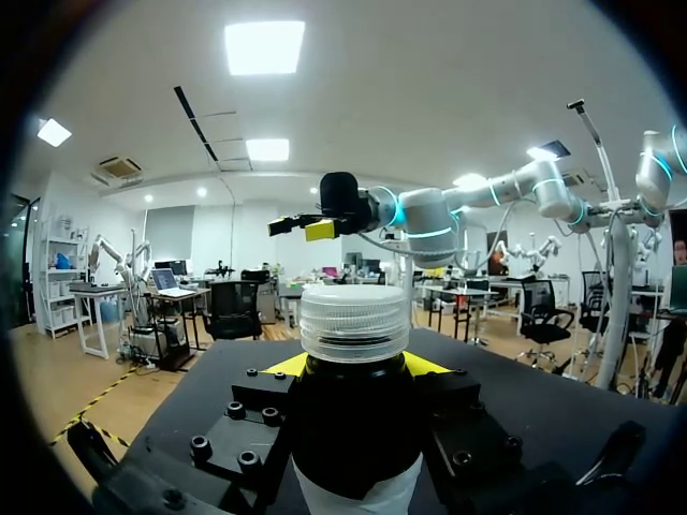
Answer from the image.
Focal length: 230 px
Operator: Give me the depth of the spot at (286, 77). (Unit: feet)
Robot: around 4.2 ft
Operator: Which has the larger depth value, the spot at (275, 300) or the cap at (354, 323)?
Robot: the spot at (275, 300)
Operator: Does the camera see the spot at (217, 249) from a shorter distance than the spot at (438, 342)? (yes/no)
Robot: no
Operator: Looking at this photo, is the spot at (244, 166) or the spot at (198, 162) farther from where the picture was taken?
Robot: the spot at (244, 166)
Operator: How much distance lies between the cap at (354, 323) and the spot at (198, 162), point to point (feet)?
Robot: around 11.3 ft
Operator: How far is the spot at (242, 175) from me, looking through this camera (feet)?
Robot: around 9.5 ft
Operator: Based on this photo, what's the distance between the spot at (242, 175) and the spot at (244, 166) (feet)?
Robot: around 0.5 ft
